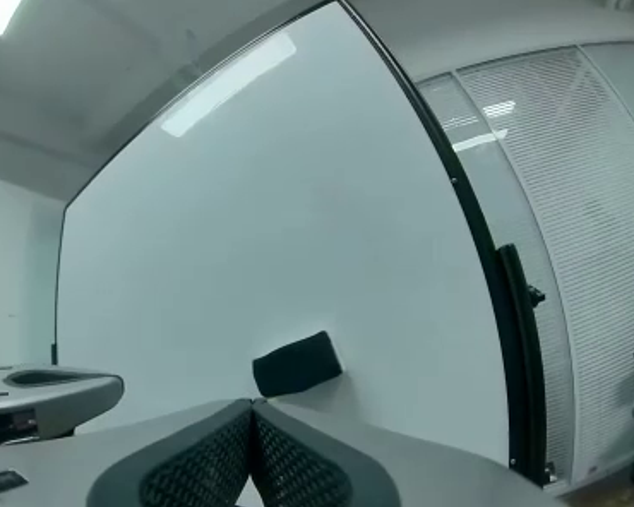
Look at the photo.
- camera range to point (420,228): 11.7 inches
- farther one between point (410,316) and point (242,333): Point (242,333)
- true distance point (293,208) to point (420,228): 6.5 inches
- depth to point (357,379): 11.1 inches
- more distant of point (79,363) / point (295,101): Point (79,363)
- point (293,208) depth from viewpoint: 14.1 inches
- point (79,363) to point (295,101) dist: 33.1 inches
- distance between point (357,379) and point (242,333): 6.5 inches
